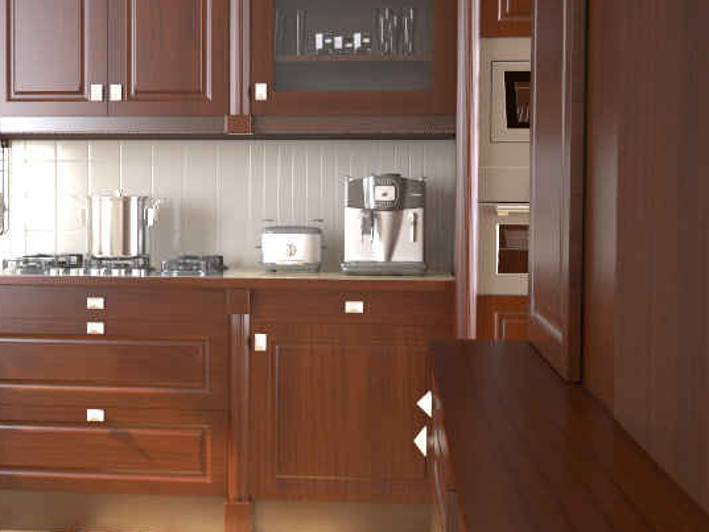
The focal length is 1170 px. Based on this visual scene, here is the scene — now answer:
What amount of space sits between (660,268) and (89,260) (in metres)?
2.66

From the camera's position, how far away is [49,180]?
4.12 metres

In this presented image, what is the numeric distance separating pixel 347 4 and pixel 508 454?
262 cm

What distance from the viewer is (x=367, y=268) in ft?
11.9

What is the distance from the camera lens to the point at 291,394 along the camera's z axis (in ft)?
11.6

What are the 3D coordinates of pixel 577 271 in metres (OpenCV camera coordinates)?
(0.30, 0.01, 1.63)

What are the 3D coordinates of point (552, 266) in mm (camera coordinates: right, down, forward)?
(297, -1, 1789)

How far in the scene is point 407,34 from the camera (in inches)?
141

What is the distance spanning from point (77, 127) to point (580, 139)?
238 centimetres

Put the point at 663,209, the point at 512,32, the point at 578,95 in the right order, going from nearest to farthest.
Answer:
the point at 663,209 → the point at 578,95 → the point at 512,32

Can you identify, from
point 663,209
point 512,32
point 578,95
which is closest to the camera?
point 663,209

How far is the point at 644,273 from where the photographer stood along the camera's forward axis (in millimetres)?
1397

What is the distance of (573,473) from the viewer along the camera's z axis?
1.11 meters

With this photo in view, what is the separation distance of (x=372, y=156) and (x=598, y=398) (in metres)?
2.63

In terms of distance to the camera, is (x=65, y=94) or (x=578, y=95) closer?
(x=578, y=95)

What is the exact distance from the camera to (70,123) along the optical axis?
144 inches

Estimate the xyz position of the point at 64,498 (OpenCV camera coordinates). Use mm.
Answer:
(-910, 728, 3616)

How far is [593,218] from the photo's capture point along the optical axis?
1.56 m

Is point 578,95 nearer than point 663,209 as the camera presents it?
No

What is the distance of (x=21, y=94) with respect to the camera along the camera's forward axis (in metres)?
3.65

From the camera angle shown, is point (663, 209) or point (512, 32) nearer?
point (663, 209)

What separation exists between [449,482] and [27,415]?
2.35 meters

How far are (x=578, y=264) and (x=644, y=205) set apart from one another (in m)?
0.24
